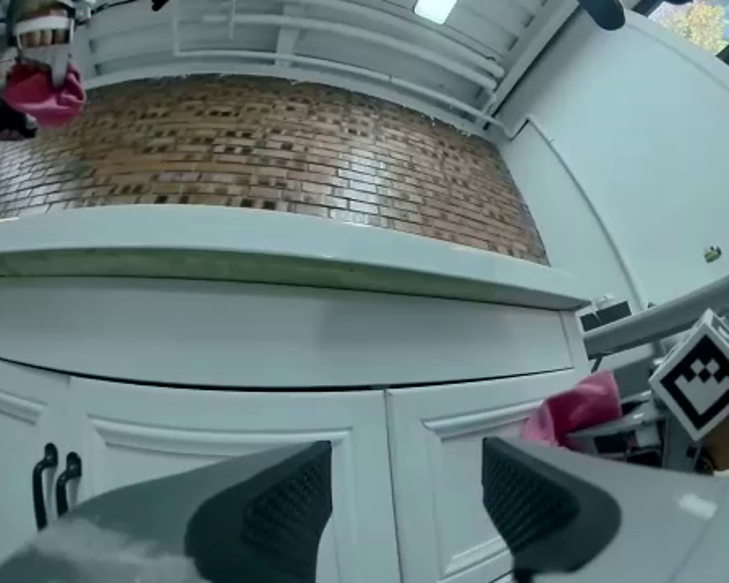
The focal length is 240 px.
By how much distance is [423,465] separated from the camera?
7.01 inches

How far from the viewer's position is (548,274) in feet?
0.90

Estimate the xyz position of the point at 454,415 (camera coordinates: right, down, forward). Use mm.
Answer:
(83, 117, 202)

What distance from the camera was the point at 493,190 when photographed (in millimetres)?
1316

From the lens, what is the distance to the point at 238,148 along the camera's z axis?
3.099 feet

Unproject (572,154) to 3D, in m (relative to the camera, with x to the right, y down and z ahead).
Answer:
(1.160, -0.829, 1.023)

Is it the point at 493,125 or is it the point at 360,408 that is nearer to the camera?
the point at 360,408

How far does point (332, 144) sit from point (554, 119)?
139.7 cm

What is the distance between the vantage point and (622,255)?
75.6 centimetres

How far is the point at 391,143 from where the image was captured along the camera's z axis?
1220 millimetres

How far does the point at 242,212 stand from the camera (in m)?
0.20

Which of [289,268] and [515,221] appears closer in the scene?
[289,268]

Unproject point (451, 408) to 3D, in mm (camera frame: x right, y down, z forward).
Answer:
(80, 110, 204)

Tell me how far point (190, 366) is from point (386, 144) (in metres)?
1.35

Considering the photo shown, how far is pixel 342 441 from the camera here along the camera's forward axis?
0.17m

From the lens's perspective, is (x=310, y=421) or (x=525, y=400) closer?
(x=310, y=421)

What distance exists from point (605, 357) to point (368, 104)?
6.072 feet

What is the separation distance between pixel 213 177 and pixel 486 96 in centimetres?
202.8

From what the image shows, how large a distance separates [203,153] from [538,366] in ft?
4.27

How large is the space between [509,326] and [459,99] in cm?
223.0

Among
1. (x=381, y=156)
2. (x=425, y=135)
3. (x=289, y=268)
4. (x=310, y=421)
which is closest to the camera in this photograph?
(x=310, y=421)

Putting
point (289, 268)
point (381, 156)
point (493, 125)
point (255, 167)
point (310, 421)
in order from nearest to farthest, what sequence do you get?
point (310, 421), point (289, 268), point (255, 167), point (381, 156), point (493, 125)

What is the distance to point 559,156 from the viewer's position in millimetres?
1100
